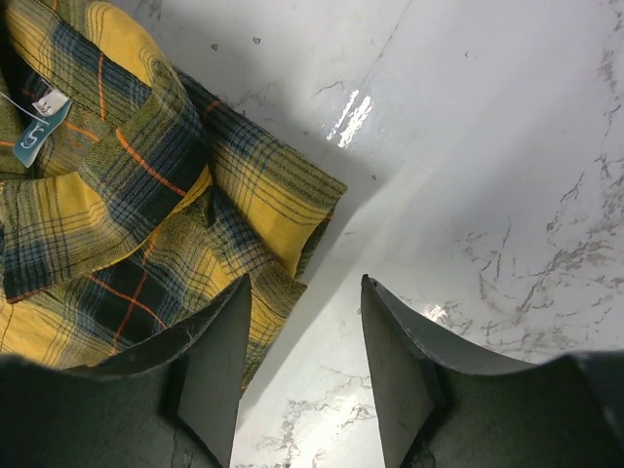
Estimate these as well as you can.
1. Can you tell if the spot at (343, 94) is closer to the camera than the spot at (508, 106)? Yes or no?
No.
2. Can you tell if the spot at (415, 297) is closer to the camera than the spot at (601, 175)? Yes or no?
No.
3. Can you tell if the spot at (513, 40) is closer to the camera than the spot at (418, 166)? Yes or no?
Yes.
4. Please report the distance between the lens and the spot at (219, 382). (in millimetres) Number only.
97
